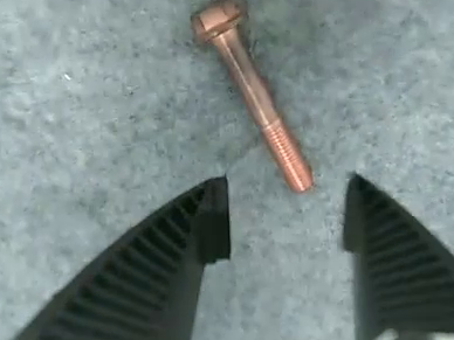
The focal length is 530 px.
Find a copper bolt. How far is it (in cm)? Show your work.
Position in the image: (217, 22)
Edges: (212, 2), (282, 173)
Size in the image = √((282 − 212)² + (173 − 2)²) = 185 px
True size ≈ 6.6 cm
Depth = focal length × true size / size in the image = 530 × 6.6 / 185 = 18.9 cm
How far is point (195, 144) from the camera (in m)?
0.19
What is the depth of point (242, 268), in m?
0.20
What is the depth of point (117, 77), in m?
0.19
